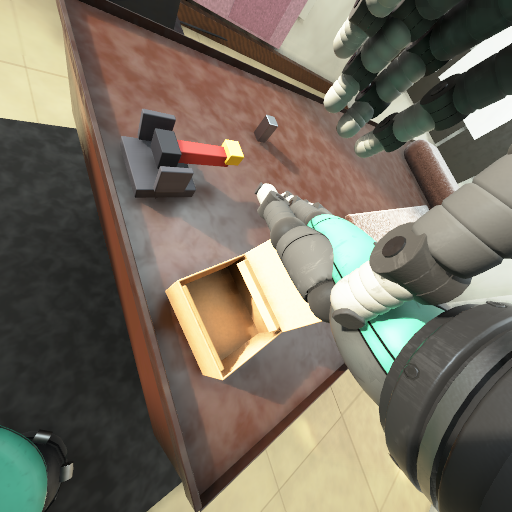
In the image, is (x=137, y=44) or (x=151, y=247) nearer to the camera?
(x=151, y=247)

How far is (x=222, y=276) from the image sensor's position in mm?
397

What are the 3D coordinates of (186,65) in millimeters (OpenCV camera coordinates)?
(-169, -464, 536)

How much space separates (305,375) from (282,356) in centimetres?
6.6

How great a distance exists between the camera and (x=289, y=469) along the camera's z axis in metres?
1.07

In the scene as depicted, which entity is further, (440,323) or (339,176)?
(339,176)

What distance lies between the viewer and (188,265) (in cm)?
37.4

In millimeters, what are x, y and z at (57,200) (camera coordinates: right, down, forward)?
(-806, -225, 894)

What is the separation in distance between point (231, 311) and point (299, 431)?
1177 millimetres

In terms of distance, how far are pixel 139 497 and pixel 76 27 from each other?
1289 millimetres

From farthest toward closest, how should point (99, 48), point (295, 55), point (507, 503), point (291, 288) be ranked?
1. point (295, 55)
2. point (99, 48)
3. point (291, 288)
4. point (507, 503)

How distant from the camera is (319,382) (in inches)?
17.56

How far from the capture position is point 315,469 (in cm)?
114.9

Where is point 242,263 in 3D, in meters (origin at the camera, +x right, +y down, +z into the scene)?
(-0.021, 0.012, 0.346)

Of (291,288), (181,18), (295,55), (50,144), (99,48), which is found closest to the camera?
(291,288)

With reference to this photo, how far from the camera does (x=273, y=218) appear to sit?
13.5 cm

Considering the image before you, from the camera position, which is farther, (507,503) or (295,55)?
(295,55)

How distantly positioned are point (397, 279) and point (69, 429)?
106.9 cm

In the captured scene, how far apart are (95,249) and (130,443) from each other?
73.7 cm

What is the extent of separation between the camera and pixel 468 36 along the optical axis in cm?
8.7

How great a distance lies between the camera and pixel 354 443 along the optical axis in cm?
134.2

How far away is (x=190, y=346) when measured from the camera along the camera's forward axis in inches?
13.04

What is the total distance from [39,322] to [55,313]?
0.05 m
